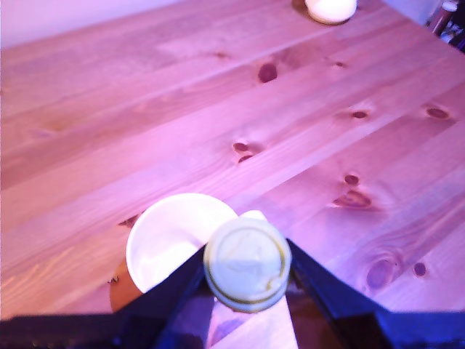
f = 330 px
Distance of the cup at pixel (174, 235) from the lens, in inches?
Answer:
It's about 11.3 in away.
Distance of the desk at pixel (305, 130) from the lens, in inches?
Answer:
It's about 15.9 in away.
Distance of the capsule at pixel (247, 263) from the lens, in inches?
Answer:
It's about 4.1 in away.
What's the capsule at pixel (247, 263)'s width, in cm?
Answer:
My estimate is 3.0 cm.
